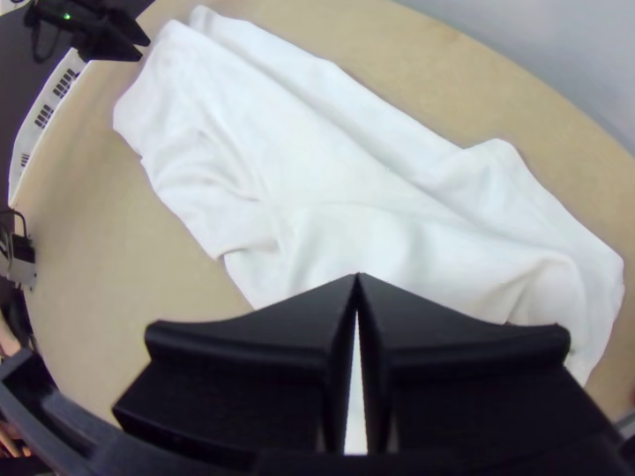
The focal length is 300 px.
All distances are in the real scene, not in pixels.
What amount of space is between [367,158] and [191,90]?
0.709 feet

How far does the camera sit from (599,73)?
0.163 m

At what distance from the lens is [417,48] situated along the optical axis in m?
0.235

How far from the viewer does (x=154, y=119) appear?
312 mm

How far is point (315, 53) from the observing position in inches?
10.41

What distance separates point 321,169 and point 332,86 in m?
0.087

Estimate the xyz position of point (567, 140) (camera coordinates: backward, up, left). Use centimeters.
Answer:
(-18.1, 7.7, -20.9)

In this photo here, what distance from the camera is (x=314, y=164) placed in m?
0.231

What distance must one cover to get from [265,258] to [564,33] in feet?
1.134

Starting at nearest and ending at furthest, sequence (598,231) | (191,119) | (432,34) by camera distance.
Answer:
(598,231) → (432,34) → (191,119)

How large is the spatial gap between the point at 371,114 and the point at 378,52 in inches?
2.92

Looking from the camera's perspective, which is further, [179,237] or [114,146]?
[114,146]

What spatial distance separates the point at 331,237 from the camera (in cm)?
19.7

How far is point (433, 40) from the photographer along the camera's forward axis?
23.1 cm

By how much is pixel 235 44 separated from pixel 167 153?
0.153 metres

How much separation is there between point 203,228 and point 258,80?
0.482ft

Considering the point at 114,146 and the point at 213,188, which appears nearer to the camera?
the point at 213,188

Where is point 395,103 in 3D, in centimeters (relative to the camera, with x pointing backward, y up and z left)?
(-23.0, 11.2, -6.4)

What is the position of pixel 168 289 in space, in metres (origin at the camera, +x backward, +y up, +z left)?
(-0.259, -0.051, 0.141)

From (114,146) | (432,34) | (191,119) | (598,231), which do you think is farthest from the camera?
(114,146)

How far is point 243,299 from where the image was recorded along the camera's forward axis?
0.774 ft

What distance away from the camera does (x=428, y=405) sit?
38 mm
